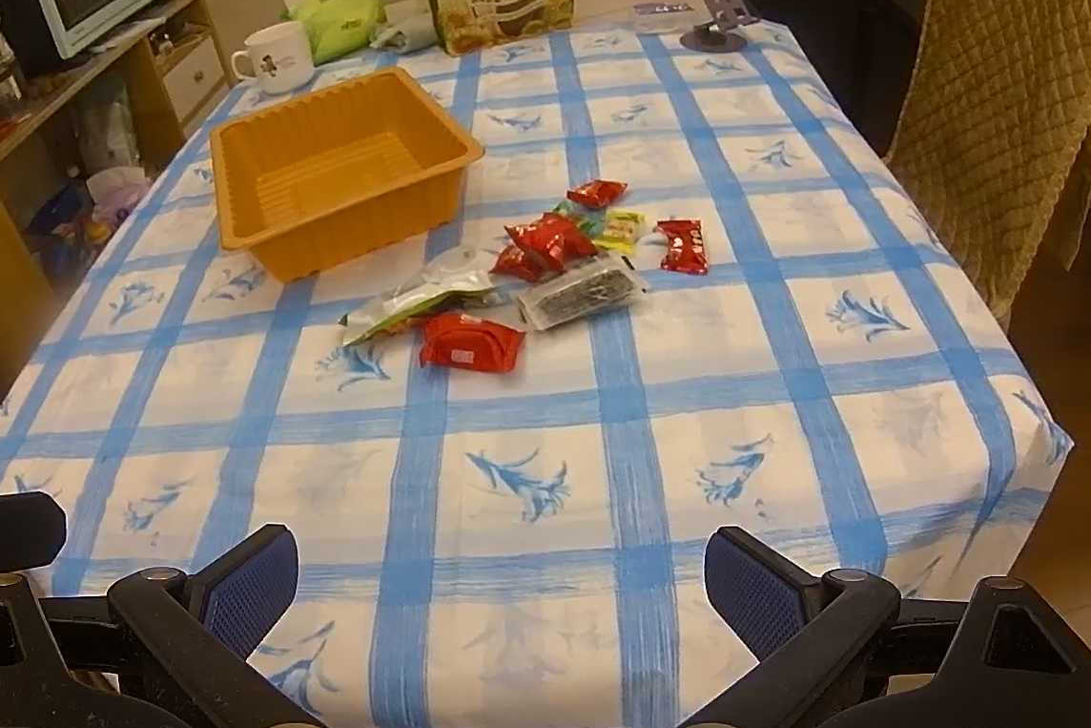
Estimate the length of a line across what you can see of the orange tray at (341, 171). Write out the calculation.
True span ≈ 21.2 cm
Edge pixels: (218, 216), (461, 128)
Span in the image = √((461 − 218)² + (216 − 128)²) = 258 px
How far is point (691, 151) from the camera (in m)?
0.625
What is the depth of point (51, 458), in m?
0.458
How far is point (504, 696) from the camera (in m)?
0.307
